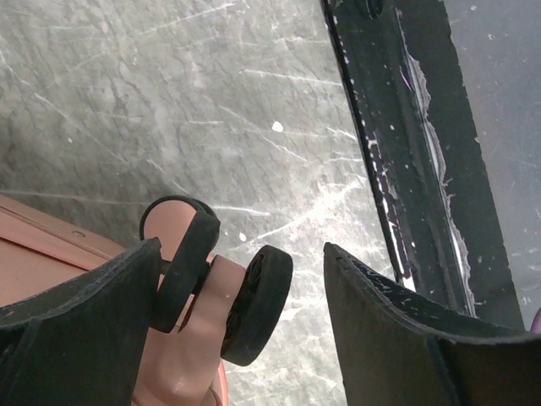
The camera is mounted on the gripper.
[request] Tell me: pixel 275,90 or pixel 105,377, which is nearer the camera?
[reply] pixel 105,377
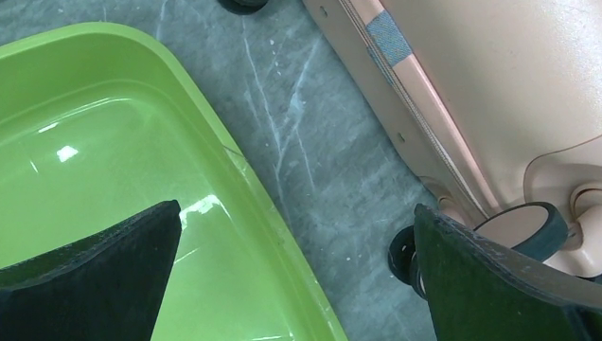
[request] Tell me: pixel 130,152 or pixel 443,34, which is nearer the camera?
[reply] pixel 443,34
